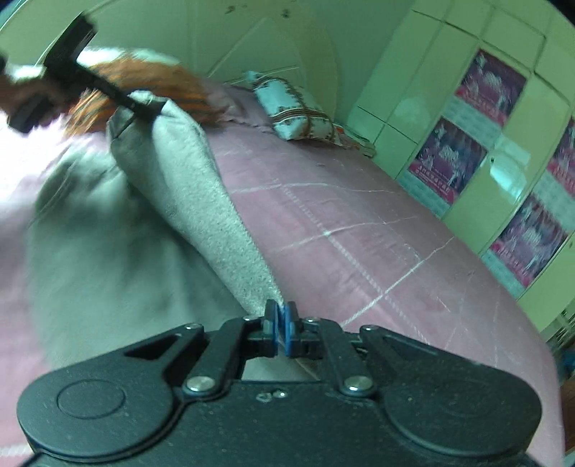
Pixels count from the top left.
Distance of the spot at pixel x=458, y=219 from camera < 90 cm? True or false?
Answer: false
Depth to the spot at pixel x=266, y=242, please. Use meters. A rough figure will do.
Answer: 0.42 m
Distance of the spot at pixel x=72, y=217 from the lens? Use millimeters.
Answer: 261 mm
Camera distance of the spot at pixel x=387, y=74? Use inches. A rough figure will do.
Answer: 59 in
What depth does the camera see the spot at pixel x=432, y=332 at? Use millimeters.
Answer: 414 mm
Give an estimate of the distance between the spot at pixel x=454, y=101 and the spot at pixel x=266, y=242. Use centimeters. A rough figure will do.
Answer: 167 cm
